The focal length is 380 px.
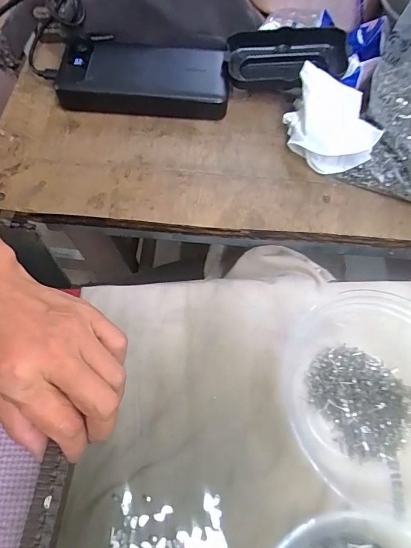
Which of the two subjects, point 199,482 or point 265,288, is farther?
point 265,288

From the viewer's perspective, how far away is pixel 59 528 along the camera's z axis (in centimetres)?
23.4

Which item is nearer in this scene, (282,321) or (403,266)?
(282,321)

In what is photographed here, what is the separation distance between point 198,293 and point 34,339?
139 mm

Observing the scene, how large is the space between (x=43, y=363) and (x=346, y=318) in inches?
8.75

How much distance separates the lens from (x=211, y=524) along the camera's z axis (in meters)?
0.236

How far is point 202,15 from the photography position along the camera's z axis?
0.382m

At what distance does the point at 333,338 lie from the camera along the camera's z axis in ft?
0.969

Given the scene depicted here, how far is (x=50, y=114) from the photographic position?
0.355m

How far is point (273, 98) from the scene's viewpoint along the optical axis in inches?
14.84

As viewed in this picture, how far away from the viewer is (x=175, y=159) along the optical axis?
0.333 m

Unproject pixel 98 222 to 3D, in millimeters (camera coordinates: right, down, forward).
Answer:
(-88, -42, 310)

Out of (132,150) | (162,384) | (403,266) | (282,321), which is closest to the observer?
(162,384)

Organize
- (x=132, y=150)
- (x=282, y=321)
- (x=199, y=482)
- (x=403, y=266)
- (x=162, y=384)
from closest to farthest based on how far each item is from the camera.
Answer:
1. (x=199, y=482)
2. (x=162, y=384)
3. (x=282, y=321)
4. (x=132, y=150)
5. (x=403, y=266)

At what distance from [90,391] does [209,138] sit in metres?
0.245

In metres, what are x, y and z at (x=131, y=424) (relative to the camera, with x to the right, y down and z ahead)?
(-0.051, 0.102, 0.258)

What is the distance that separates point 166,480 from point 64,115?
12.66 inches

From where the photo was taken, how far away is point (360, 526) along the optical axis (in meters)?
0.212

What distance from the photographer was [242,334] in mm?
295

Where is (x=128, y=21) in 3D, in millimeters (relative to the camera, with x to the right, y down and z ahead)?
(-75, -243, 364)

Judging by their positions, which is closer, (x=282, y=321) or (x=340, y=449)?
(x=340, y=449)

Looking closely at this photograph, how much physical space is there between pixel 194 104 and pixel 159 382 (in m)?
0.245

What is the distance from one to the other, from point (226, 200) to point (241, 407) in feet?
0.535
